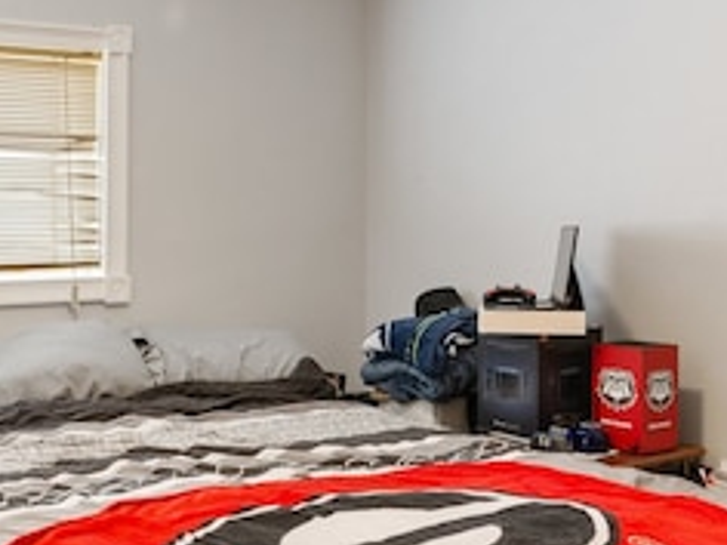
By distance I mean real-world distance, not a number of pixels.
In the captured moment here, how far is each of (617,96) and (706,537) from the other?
178 cm

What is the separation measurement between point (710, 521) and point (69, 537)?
124 cm

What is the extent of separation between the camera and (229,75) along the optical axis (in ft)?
12.7

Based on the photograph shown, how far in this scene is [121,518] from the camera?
74.2 inches

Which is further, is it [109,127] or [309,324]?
[309,324]

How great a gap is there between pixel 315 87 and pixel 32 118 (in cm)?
127

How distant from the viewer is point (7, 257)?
3355 mm

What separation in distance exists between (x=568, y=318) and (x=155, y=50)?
70.9 inches

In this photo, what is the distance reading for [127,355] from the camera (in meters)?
3.20

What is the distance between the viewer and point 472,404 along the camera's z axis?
3.41 m

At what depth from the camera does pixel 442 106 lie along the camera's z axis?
399 cm

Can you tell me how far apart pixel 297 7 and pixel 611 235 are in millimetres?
1597

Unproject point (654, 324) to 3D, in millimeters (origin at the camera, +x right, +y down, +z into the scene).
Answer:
(873, 165, 3326)

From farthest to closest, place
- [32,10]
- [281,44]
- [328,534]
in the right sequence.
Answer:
[281,44] → [32,10] → [328,534]

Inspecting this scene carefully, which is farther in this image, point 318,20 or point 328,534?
point 318,20

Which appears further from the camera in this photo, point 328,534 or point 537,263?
point 537,263

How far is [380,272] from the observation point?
14.1ft

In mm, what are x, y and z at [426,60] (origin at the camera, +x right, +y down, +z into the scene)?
(223, -854, 4054)

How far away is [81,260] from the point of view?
352 cm

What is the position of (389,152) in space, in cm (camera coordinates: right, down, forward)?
(8, -51, 423)

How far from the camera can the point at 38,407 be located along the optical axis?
284cm

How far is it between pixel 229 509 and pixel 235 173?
2128 millimetres

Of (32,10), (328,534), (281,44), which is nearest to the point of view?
(328,534)
